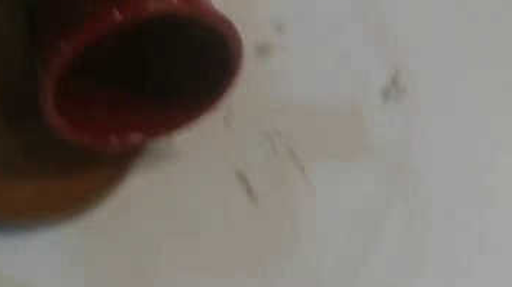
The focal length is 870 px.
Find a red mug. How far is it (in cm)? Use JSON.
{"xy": [137, 48], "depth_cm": 46.0}
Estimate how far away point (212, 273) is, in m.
0.469
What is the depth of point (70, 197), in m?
0.473
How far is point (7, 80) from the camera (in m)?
0.437
